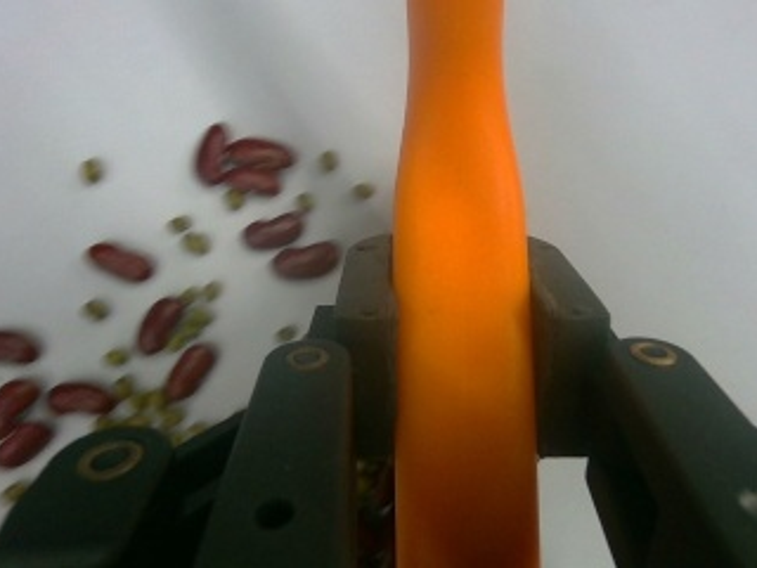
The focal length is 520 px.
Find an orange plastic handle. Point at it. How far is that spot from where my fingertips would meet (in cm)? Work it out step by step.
Where the fingertips would meet: at (451, 313), depth ≈ 11.2 cm
Orange plastic handle: at (464, 443), depth ≈ 7.6 cm
Forward = object depth - fingertip depth = 7.6 - 11.2 = -3.6 cm
Right of the fingertips ≈ -0.1 cm
Down from the fingertips ≈ 1.7 cm
Distance = √(forward² + right² + down²) = √((-3.6)² + (-0.1)² + 1.7²) = 4.0 cm
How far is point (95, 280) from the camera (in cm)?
12.8
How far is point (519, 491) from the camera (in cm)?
7.6
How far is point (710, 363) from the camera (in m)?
0.165
